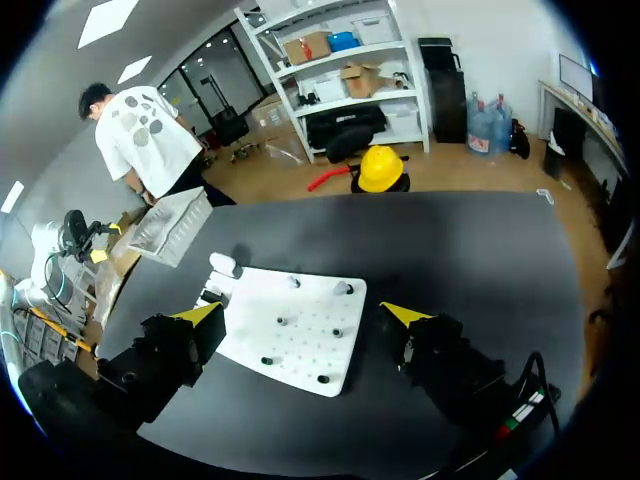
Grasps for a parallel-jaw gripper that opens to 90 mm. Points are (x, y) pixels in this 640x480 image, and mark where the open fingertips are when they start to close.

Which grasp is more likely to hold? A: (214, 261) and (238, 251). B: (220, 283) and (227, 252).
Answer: B

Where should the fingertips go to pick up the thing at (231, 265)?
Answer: [[217, 277], [238, 258]]

